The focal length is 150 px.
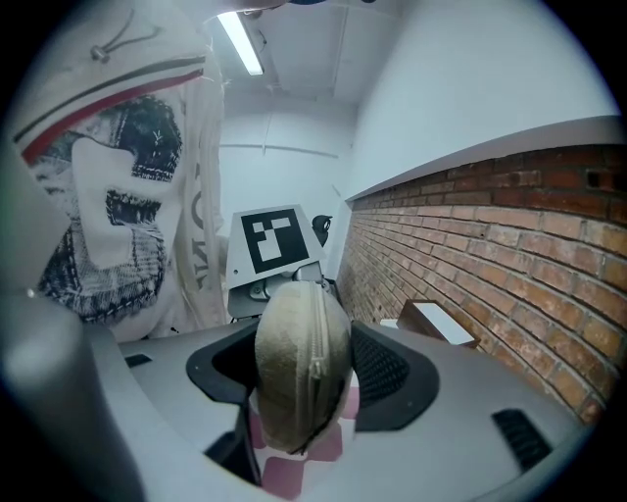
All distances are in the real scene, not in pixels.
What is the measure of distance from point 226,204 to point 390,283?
2492mm

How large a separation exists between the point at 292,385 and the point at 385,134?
134.1 cm

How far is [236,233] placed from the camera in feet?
0.369

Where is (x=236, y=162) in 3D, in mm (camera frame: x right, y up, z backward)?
(-1259, 1390, -1969)

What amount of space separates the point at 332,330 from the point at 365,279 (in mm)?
1275

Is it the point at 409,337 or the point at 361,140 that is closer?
the point at 409,337

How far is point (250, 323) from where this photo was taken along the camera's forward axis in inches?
3.54

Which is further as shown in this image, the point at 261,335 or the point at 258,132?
the point at 258,132

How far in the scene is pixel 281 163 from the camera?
6.576 feet

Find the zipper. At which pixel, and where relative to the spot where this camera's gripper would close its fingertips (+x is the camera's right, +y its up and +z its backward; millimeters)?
(314,333), offset (6, 3, 24)

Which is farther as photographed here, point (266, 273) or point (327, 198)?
point (327, 198)

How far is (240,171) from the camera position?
2.009m

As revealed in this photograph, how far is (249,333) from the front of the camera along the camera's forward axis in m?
0.079

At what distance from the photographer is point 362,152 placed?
1400 mm

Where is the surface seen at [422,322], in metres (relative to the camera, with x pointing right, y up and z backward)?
(0.270, -0.182, -0.309)

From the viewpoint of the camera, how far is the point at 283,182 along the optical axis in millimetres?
2082

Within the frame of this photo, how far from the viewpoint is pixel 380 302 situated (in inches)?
37.05
